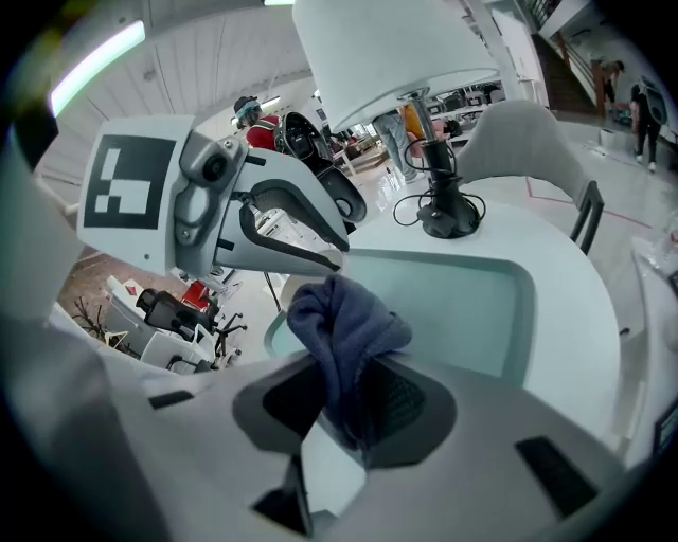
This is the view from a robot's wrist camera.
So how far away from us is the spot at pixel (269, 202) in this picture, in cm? 12
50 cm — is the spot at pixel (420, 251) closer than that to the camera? yes
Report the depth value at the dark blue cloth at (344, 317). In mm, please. 97
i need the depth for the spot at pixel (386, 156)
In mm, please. 3158
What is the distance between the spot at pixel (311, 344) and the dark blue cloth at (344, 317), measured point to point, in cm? 3
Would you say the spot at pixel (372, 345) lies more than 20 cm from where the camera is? no
